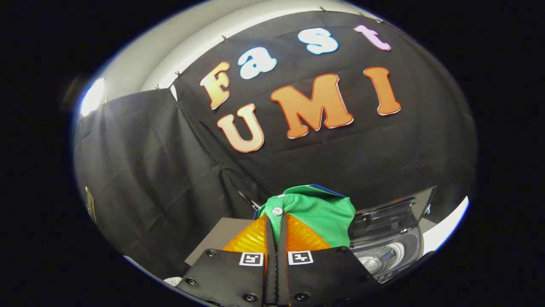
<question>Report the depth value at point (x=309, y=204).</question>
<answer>15.0 centimeters, roughly.</answer>
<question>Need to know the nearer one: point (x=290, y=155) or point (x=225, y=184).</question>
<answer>The closer one is point (x=290, y=155).</answer>
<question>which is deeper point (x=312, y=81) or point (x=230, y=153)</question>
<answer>It's point (x=230, y=153).</answer>
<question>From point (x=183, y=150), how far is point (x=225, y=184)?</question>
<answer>roughly 42.2 centimeters</answer>
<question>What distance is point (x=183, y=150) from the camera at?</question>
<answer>Close to 82.1 centimeters.</answer>
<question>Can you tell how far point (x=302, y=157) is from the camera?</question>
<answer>It's roughly 79.0 centimeters from the lens.</answer>
